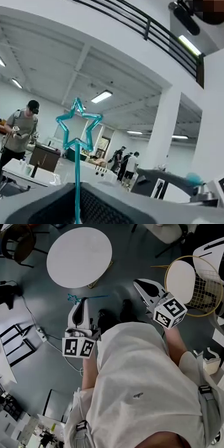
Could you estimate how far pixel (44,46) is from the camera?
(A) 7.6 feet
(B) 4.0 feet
(A)
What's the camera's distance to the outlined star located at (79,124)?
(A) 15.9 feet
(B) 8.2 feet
(A)
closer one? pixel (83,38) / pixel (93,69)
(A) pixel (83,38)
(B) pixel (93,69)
(A)
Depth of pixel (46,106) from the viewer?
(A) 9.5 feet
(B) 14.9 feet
(B)
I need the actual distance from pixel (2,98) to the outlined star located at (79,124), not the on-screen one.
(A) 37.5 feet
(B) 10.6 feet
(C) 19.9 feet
(B)
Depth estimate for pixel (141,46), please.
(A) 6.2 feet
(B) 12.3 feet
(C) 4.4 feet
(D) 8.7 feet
(A)
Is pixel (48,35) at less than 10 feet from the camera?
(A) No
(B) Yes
(B)
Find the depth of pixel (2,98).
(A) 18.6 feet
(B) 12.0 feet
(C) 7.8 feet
(B)
